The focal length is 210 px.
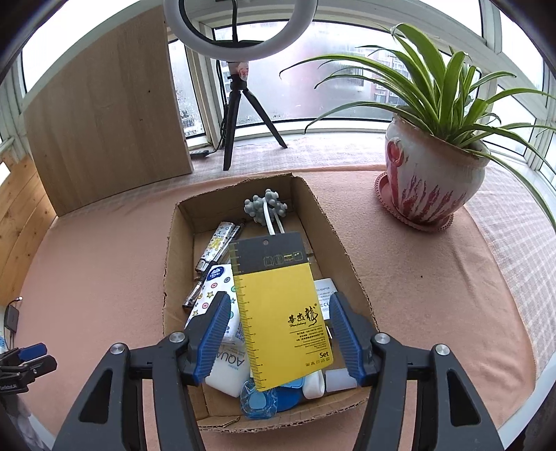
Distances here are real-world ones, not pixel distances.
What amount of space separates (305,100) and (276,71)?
0.11 meters

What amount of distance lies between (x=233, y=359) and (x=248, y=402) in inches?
1.59

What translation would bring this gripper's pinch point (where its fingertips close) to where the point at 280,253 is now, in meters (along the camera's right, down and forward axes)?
(0.000, -0.028, 0.003)

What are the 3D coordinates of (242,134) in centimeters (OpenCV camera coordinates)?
(-9.2, -27.1, 49.1)

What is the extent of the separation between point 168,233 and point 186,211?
0.07 meters

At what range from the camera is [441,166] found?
0.18 metres

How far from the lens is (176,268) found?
212mm

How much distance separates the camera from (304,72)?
0.40m

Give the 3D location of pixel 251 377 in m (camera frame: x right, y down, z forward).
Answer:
(-0.022, 0.113, 0.149)

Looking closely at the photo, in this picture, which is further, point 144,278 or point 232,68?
point 232,68

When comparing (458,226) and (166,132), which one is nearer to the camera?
(458,226)

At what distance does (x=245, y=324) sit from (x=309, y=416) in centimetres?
8.3

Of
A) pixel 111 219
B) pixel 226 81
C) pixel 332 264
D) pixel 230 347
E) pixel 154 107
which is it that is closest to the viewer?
pixel 230 347

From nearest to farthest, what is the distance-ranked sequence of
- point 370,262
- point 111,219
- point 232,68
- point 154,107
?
point 370,262, point 232,68, point 154,107, point 111,219

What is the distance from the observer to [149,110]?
1.017 feet

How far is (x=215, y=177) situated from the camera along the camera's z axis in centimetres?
39.4

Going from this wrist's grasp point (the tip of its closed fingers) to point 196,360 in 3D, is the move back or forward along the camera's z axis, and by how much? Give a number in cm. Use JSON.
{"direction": "back", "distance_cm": 6.3}

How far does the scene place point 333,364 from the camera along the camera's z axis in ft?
0.57

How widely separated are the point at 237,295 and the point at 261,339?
0.03 meters

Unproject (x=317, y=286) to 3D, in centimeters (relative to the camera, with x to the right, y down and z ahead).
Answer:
(3.8, 4.5, 20.5)

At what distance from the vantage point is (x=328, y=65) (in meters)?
0.38

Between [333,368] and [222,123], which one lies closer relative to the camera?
[333,368]

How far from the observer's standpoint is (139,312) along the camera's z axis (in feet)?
0.74

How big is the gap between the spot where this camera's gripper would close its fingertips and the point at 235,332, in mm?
52

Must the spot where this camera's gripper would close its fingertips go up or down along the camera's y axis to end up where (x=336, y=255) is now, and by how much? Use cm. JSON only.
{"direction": "up", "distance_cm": 2.2}

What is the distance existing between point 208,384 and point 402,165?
1.034ft

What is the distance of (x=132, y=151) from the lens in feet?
1.17
